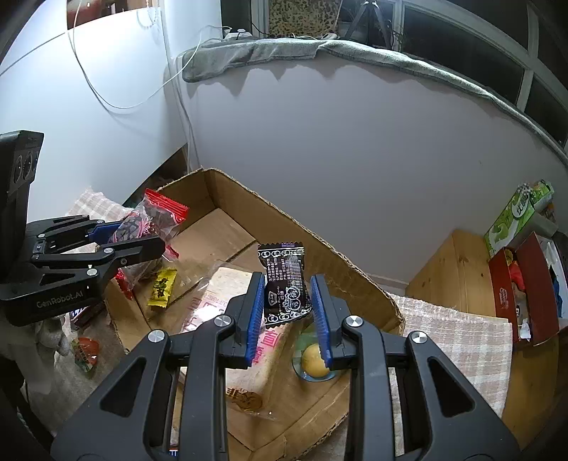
Input: How far does the camera sit from the spot at [284, 402]? In centimeters, please.
Output: 13.4 cm
Input: Please tell me whether the spot at [227, 240] or the spot at [325, 268] is farther from the camera.
Output: the spot at [227, 240]
Input: What's the distance to the spot at [354, 68] from the camera position? In centimeters, please.
Output: 37.5 cm
Input: please estimate depth for the spot at [145, 72]
In centimeters, please.
Output: 40.3 cm
